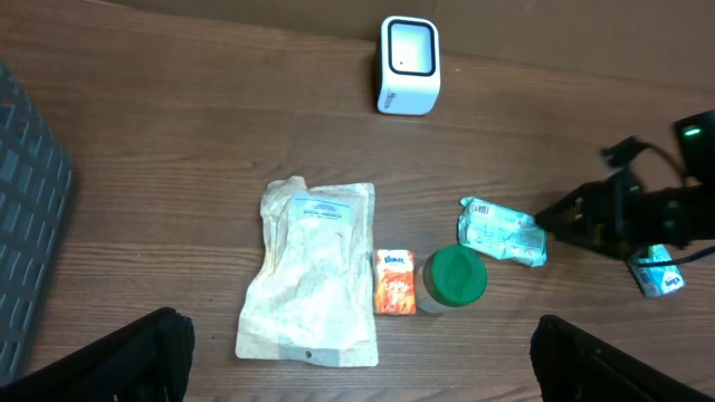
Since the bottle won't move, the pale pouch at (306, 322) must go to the right in the image to meet it.
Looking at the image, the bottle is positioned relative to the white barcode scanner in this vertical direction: down.
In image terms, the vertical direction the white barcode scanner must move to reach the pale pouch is down.
